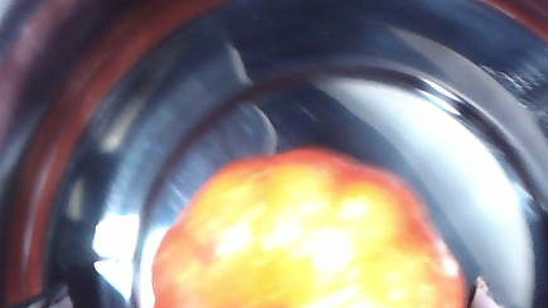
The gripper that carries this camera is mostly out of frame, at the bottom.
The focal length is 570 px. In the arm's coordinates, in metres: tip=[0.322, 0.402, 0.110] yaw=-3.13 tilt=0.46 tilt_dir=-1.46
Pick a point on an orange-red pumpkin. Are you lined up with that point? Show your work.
Orange-red pumpkin: at (306, 306)
Going straight down, the gripper lands at: (271, 300)
Gap right in the image ≈ 0.008 m
Gap up in the image ≈ 0.001 m
Image right, in the arm's axes = (cos(yaw), sin(yaw)) = (cos(-3.13), sin(-3.13)) = (-1.000, -0.012)
Image up, in the arm's axes = (-sin(yaw), cos(yaw)) = (0.012, -1.000)
Move = gap right * image right + gap up * image up = 0.008 * (-1.000, -0.012) + 0.001 * (0.012, -1.000) = (-0.008, -0.001) m
Target = tip + move = (0.322, 0.402) + (-0.008, -0.001) = (0.314, 0.401) m
Length of the move = sqrt((-0.008)^2 + (-0.001)^2) = 0.008 m
Lined up (within 0.02 m)? 0.008 < 0.02, so yes
